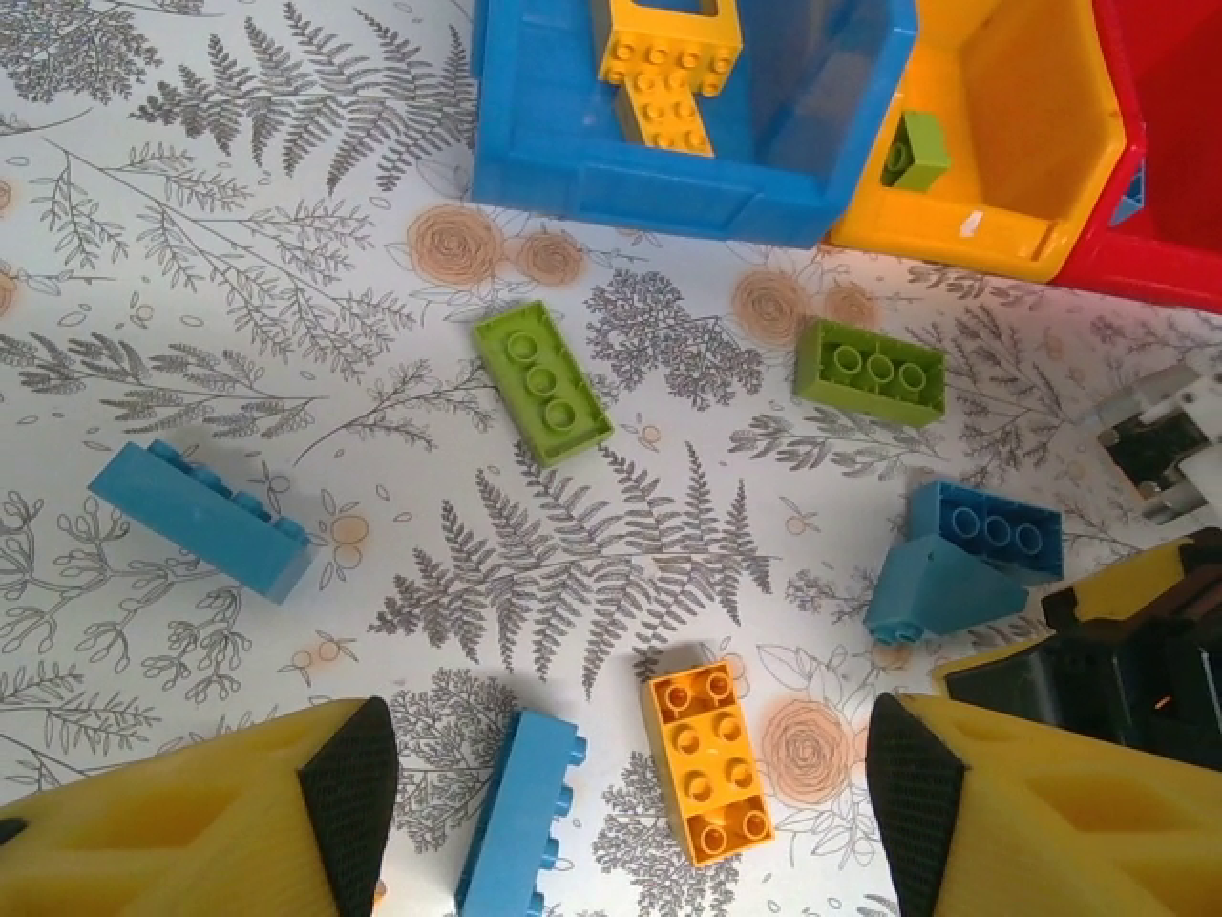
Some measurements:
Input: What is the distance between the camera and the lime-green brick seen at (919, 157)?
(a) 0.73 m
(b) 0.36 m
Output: (b)
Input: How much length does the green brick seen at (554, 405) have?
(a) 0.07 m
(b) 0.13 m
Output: (a)
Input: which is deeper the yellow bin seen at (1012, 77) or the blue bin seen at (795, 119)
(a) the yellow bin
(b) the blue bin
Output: (a)
